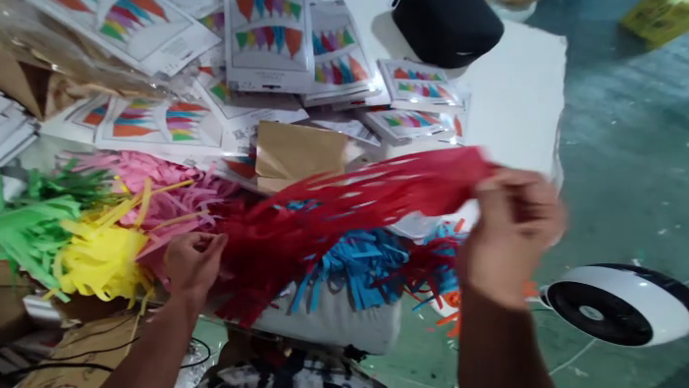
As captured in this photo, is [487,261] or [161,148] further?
[161,148]

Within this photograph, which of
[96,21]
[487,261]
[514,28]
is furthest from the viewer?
[514,28]

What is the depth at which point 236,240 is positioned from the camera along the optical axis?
1.491 ft

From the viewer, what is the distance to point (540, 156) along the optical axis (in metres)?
0.854

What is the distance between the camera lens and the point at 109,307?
475 mm

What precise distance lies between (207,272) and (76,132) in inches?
16.92

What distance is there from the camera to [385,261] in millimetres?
588

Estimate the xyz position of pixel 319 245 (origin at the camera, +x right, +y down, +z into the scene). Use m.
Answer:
(-0.039, 0.106, 0.468)

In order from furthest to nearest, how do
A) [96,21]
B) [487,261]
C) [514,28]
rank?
[514,28] → [96,21] → [487,261]

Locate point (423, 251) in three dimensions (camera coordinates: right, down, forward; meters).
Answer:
(0.145, 0.145, 0.604)

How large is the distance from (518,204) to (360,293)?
387 millimetres

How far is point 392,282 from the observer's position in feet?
1.925

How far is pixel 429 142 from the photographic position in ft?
2.227

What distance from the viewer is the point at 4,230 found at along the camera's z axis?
36.8 centimetres

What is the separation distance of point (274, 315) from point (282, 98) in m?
0.513

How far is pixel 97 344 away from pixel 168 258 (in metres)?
0.404

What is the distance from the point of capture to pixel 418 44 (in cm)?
88.1

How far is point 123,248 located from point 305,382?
382mm

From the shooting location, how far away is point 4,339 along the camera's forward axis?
31.55 inches

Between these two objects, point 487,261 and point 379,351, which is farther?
point 379,351

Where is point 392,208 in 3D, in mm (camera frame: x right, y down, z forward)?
(44, 20, 316)

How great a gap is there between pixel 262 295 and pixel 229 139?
36.5 cm

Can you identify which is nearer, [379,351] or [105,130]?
[105,130]
